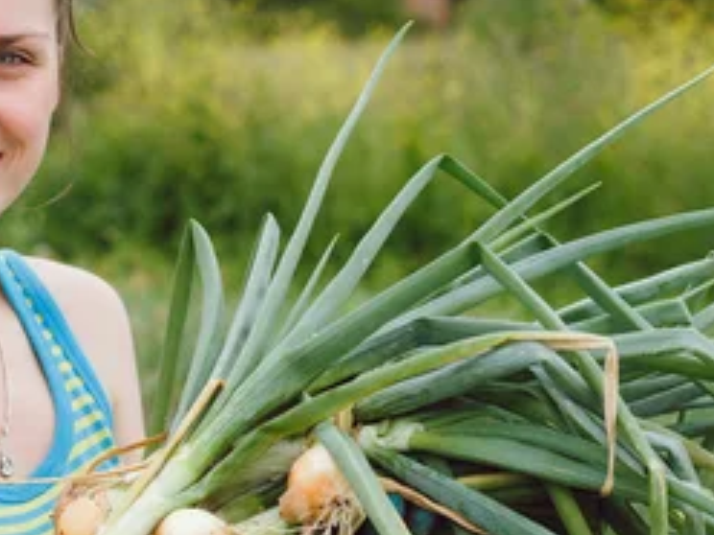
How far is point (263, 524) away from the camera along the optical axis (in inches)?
51.0

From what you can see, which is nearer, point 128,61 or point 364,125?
point 364,125

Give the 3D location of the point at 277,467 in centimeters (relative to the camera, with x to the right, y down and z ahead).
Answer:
(-6, 16, 133)

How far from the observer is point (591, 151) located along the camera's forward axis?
1340 mm

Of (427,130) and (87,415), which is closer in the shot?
(87,415)

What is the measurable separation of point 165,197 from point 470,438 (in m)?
6.37

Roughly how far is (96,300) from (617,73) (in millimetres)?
6379

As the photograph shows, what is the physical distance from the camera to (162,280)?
5582 millimetres

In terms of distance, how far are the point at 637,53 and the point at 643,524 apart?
743 cm

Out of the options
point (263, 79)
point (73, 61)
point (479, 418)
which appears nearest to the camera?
point (479, 418)

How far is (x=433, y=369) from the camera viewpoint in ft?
4.19

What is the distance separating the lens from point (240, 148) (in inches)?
294

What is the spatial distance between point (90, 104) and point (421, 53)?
5.72ft

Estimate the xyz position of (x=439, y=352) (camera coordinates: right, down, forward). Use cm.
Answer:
(6, 6, 121)

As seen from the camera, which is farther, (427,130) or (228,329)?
(427,130)

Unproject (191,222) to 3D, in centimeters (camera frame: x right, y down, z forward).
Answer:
(-15, -4, 158)

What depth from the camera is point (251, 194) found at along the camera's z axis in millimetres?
7149

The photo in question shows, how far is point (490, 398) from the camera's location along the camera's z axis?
1.31 metres

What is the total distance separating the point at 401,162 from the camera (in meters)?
6.90

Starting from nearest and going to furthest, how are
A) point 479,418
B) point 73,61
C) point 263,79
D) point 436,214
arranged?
1. point 479,418
2. point 73,61
3. point 436,214
4. point 263,79

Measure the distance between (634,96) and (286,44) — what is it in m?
2.69

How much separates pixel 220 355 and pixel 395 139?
5713mm

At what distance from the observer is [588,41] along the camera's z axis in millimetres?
8369
